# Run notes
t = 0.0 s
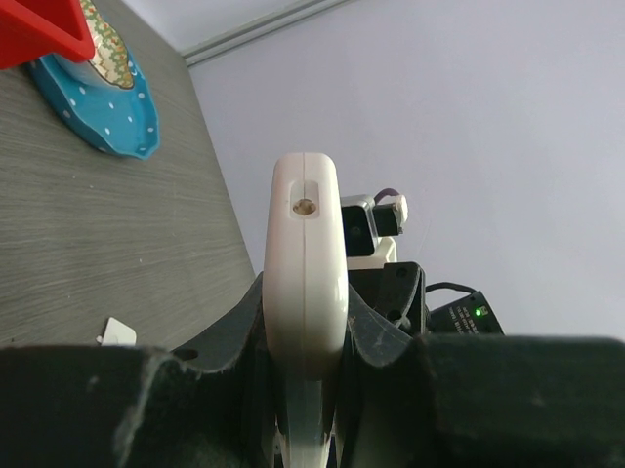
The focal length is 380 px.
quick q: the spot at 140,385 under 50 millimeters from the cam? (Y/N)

Y

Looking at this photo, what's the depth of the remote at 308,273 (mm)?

82

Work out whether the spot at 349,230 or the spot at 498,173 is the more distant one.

spot at 498,173

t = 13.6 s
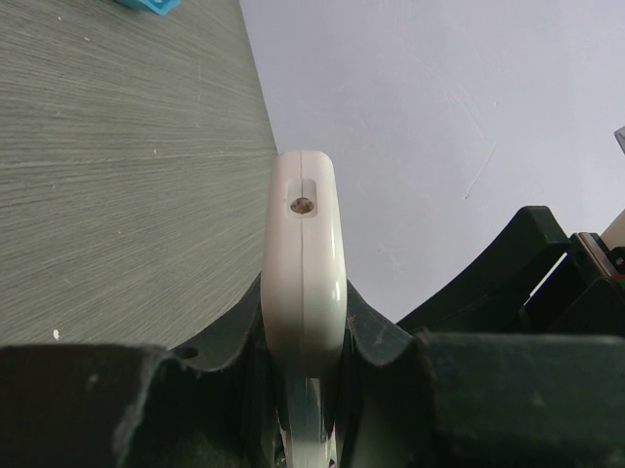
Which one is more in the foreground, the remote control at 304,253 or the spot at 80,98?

remote control at 304,253

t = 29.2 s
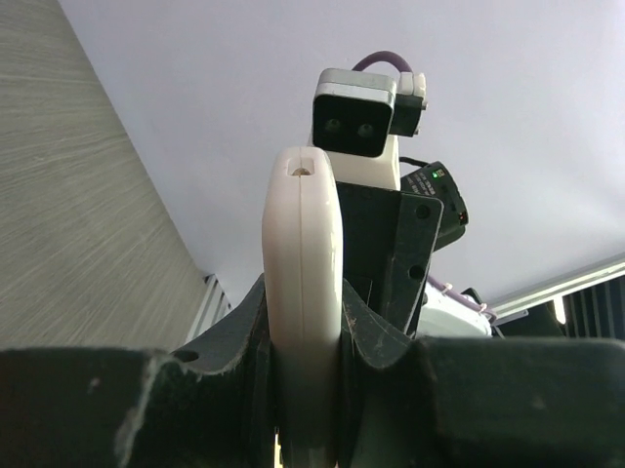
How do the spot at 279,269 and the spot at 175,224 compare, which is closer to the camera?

spot at 279,269

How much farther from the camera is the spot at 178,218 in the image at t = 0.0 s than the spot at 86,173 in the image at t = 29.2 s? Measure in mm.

73

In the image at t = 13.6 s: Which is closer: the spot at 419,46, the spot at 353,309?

spot at 353,309

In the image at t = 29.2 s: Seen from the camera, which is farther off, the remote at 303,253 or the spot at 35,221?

spot at 35,221

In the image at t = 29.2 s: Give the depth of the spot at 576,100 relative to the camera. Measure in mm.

689

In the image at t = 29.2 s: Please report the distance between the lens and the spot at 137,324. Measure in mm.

455

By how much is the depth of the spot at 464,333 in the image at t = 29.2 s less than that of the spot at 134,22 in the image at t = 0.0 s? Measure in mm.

168

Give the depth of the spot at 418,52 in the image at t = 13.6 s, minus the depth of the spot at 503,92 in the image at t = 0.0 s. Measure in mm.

-109

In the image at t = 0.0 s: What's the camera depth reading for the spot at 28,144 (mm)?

315

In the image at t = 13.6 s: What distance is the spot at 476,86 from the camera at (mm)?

639

